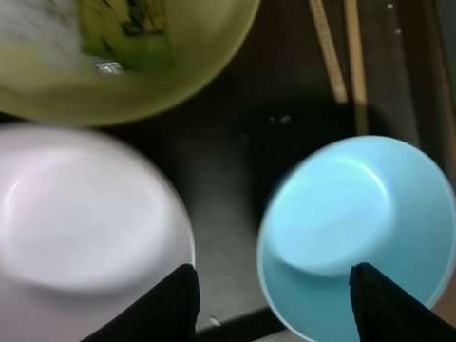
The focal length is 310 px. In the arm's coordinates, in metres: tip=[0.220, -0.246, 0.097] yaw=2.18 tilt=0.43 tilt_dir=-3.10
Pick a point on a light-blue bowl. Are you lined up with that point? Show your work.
Light-blue bowl: at (363, 205)
Where the gripper would land: (231, 209)
Error right in the picture ≈ 0.090 m
Error up in the picture ≈ -0.001 m
Picture right, in the arm's axes = (cos(yaw), sin(yaw)) = (cos(2.18), sin(2.18)) = (-0.572, 0.820)
Picture up, in the arm's axes = (-sin(yaw), cos(yaw)) = (-0.820, -0.572)
Move = error right × picture right + error up × picture up = 0.090 × (-0.572, 0.820) + (-0.001) × (-0.820, -0.572) = (-0.051, 0.074) m
Target = tip + move = (0.220, -0.246) + (-0.051, 0.074) = (0.169, -0.172) m
Length of the move = √((-0.051)² + 0.074²) = 0.090 m
Lined up (within 0.02 m)? 0.090 ≥ 0.02, so no
